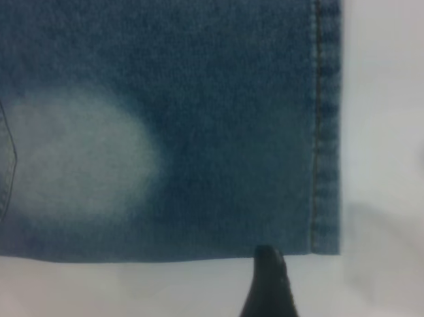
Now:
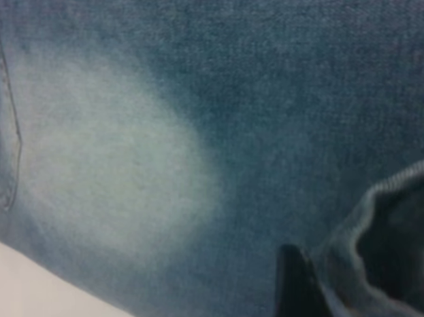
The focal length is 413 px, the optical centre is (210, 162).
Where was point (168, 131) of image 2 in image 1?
[125, 129]
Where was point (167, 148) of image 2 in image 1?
[125, 140]
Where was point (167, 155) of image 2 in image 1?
[126, 144]
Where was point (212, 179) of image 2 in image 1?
[157, 152]
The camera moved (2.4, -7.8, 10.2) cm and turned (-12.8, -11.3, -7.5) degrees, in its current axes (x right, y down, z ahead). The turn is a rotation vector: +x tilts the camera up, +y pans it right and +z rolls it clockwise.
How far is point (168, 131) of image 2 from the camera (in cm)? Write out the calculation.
Match in image 1: (125, 129)
Lens distortion: small
Corrected for the turn = (125, 129) rotated by (12.8, 11.3, 7.5) degrees = (217, 29)
Parallax in y = 29 − 131 = -102 px
Pixels from centre = 29 − 162 = -133 px
Depth = (focal length × move down − pixels from centre × move ahead) ÷ parallax = (413 × (-7.8) − (-133) × 10.2) ÷ (-102) = (-3221.4 − (-1356.6)) ÷ (-102) = -1864.8 ÷ (-102) = 18.3 cm
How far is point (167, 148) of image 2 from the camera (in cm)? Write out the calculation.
Match in image 1: (125, 140)
Lens distortion: small
Corrected for the turn = (125, 140) rotated by (12.8, 11.3, 7.5) degrees = (216, 40)
Parallax in y = 40 − 148 = -108 px
Pixels from centre = 40 − 162 = -122 px
Depth = (focal length × move down − pixels from centre × move ahead) ÷ parallax = (413 × (-7.8) − (-122) × 10.2) ÷ (-108) = (-3221.4 − (-1244.4)) ÷ (-108) = -1977 ÷ (-108) = 18.3 cm
